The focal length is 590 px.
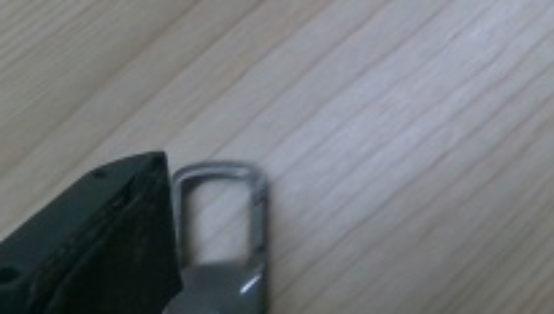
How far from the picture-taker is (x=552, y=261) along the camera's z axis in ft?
0.384

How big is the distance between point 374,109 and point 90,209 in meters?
0.071

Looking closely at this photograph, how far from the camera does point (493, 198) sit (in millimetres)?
121

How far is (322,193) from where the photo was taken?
129 mm

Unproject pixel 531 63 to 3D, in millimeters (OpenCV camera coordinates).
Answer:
(57, -21, 123)

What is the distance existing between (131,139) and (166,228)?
0.052m

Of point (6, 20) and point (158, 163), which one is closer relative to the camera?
point (158, 163)

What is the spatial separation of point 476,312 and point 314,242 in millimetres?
37

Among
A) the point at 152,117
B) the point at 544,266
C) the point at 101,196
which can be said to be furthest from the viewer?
the point at 152,117

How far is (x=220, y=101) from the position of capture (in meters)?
0.136

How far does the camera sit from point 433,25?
0.422ft

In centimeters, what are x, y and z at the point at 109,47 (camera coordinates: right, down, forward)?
(-3.8, -2.6, 14.3)

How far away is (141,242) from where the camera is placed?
8.5 centimetres

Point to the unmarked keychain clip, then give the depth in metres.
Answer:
(214, 269), 0.127 metres

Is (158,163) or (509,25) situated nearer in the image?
(158,163)

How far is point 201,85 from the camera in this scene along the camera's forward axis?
0.451 feet

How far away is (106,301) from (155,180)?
0.019 meters

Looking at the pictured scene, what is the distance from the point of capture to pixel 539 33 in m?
0.124
